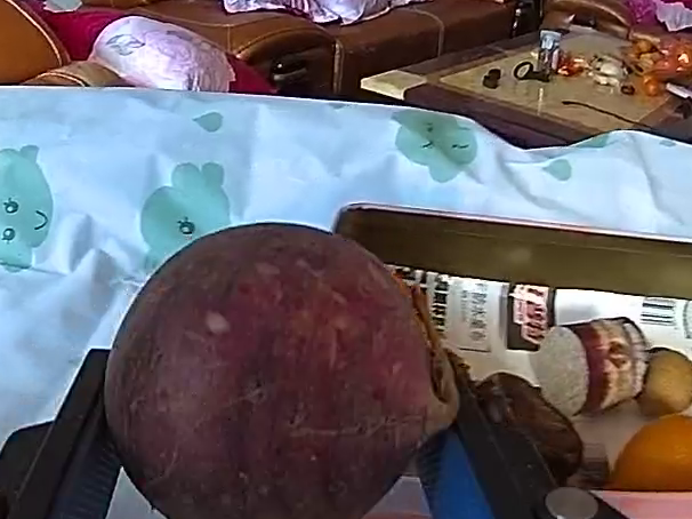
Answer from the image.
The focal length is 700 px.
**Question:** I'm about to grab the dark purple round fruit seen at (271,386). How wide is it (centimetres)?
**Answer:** Looks like 4.6cm.

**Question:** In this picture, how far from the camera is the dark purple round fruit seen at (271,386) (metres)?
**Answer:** 0.089m from the camera.

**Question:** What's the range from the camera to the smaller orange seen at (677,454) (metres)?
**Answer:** 0.169m from the camera.

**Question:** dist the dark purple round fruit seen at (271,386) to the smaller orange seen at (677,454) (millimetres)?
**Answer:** 154mm

